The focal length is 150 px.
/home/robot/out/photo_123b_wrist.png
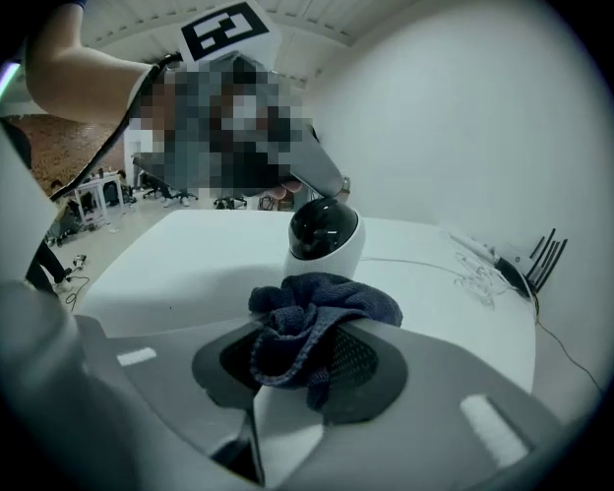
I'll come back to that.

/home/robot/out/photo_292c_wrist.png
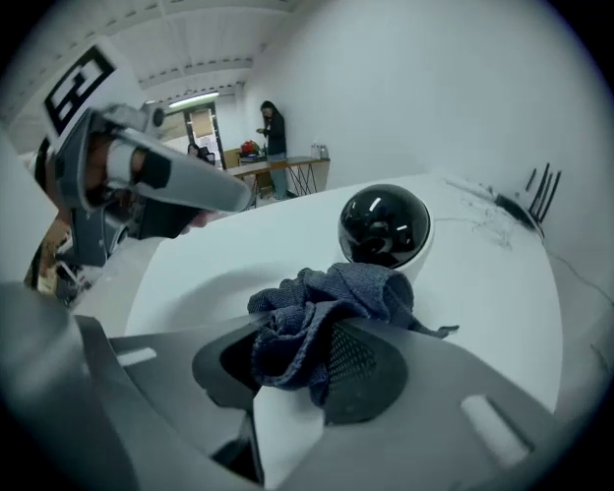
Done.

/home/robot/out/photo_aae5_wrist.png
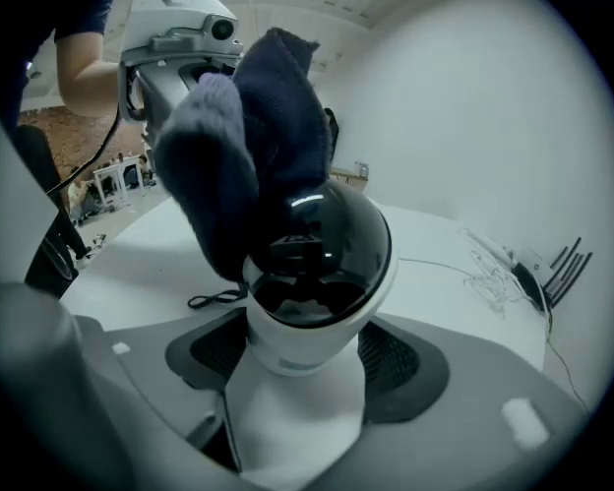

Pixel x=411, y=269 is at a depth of 20.5 cm.
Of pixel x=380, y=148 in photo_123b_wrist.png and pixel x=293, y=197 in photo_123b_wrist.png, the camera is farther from pixel x=293, y=197 in photo_123b_wrist.png.
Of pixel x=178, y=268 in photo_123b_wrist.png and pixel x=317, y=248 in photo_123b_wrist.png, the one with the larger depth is pixel x=178, y=268 in photo_123b_wrist.png.
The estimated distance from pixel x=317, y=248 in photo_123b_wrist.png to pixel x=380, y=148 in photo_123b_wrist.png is 131.7 cm.
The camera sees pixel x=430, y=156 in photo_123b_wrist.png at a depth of 64.9 cm.
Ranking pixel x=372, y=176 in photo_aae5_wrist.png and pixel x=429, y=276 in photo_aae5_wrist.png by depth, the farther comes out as pixel x=372, y=176 in photo_aae5_wrist.png.
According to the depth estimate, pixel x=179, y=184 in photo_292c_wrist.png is 6.6 cm from the camera.
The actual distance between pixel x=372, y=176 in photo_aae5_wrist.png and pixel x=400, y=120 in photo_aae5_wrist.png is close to 54.6 cm.
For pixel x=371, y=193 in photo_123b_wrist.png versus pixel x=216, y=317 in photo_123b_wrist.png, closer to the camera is pixel x=216, y=317 in photo_123b_wrist.png.
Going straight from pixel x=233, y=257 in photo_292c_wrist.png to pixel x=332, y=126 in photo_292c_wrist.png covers 142.4 cm.
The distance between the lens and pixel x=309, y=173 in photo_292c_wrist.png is 163.7 cm.
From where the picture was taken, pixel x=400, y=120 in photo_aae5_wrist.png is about 81.6 cm away.
